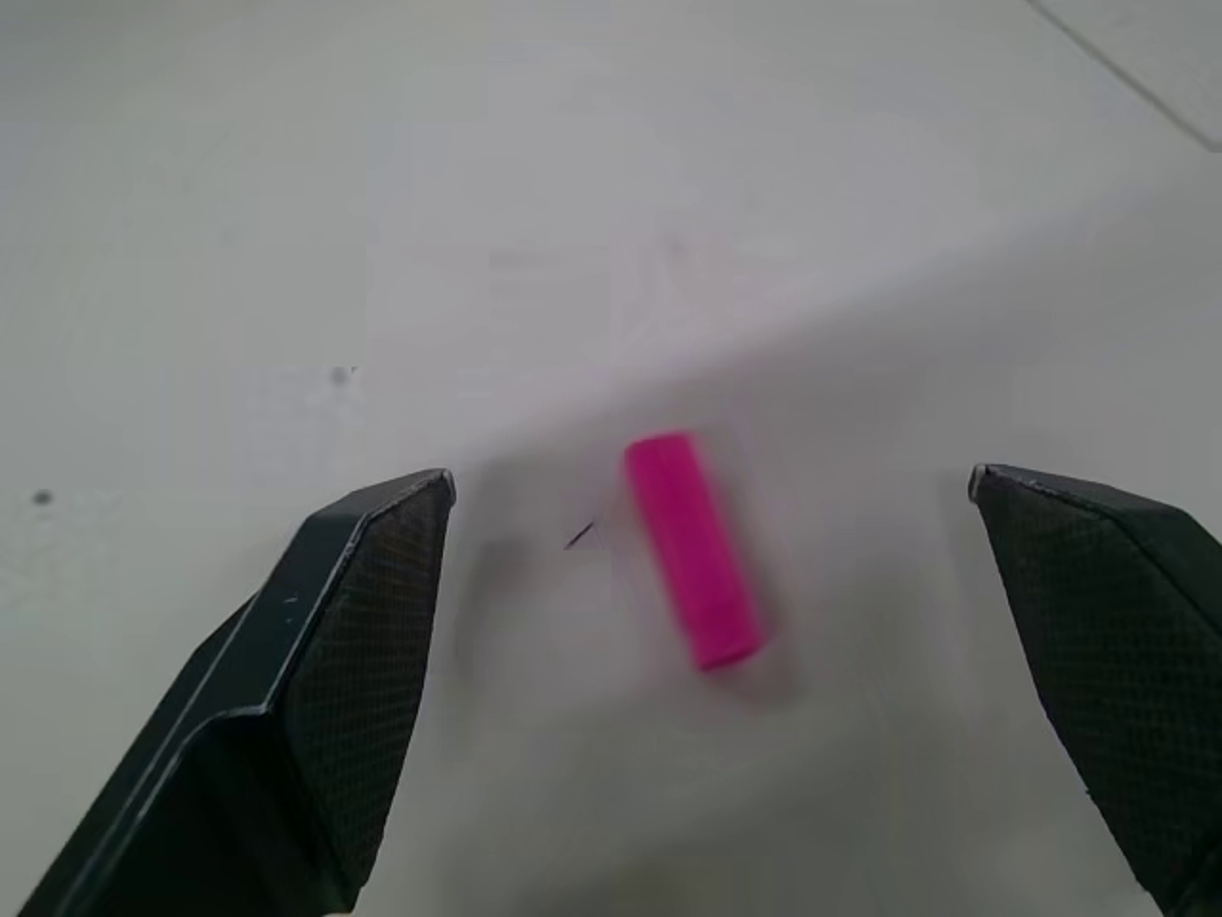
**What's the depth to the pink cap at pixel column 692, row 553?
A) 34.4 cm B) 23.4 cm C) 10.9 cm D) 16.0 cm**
C

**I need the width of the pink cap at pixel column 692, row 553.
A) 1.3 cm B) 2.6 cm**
A

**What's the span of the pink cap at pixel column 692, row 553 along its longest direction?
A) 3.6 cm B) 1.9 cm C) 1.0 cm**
A

